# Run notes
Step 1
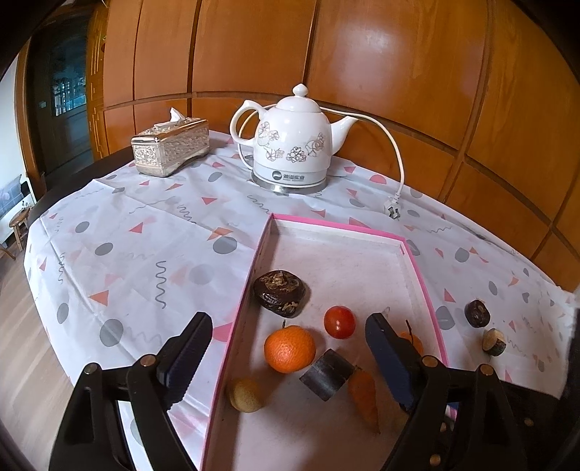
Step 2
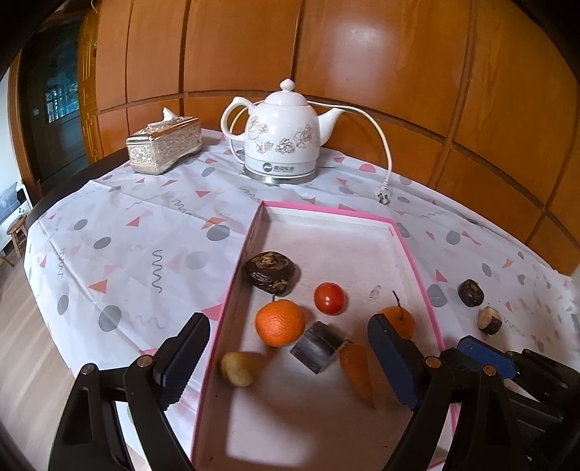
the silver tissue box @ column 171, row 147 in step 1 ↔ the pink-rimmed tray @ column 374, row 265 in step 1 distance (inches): 17.6
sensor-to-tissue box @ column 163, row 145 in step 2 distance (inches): 15.2
